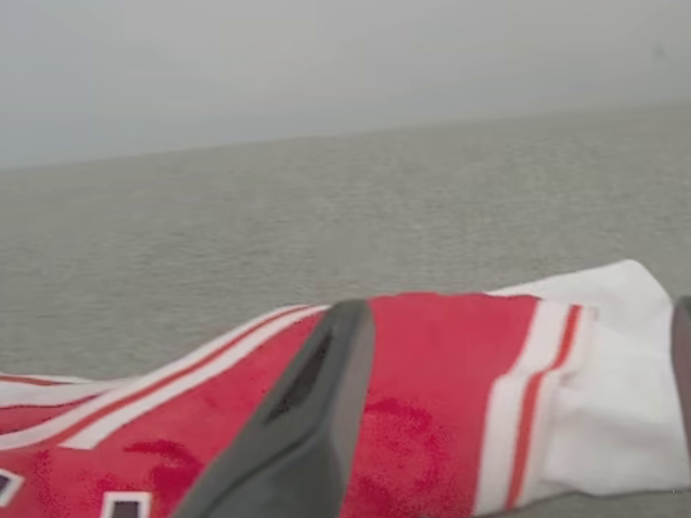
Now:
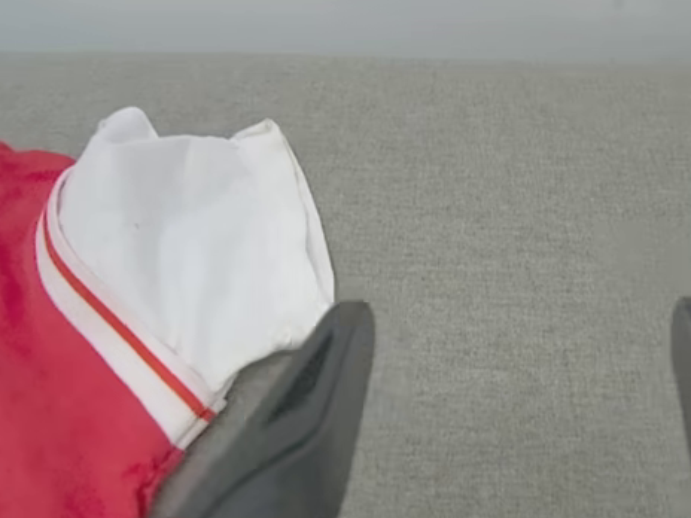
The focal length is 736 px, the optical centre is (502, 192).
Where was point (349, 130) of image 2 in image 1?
[394, 194]
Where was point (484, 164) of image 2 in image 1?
[537, 211]
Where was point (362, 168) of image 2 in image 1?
[410, 229]
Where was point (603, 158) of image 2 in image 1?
[664, 191]
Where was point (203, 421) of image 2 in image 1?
hidden
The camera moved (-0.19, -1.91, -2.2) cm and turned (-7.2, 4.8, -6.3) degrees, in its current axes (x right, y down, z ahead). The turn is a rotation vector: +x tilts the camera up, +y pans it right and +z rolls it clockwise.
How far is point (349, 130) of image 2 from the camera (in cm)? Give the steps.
Match in image 1: (394, 194)
Lens distortion: small
Without the rotation = (394, 194) rotated by (7.2, -4.8, 6.3) degrees = (335, 85)
Parallax in y = 85 - 130 = -45 px
Pixels from centre = 85 - 192 = -107 px
Depth = (focal length * move down - pixels from centre * move ahead) / parallax = (736 * (-1.91) - (-107) * (-2.2)) / (-45) = (-1405.76 - 235.4) / (-45) = -1641.16 / (-45) = 36.5 cm
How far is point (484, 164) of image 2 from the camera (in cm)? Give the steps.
Match in image 1: (537, 211)
Lens distortion: small
Without the rotation = (537, 211) rotated by (7.2, -4.8, 6.3) degrees = (478, 119)
Parallax in y = 119 - 164 = -45 px
Pixels from centre = 119 - 192 = -73 px
Depth = (focal length * move down - pixels from centre * move ahead) / parallax = (736 * (-1.91) - (-73) * (-2.2)) / (-45) = (-1405.76 - 160.6) / (-45) = -1566.36 / (-45) = 34.8 cm
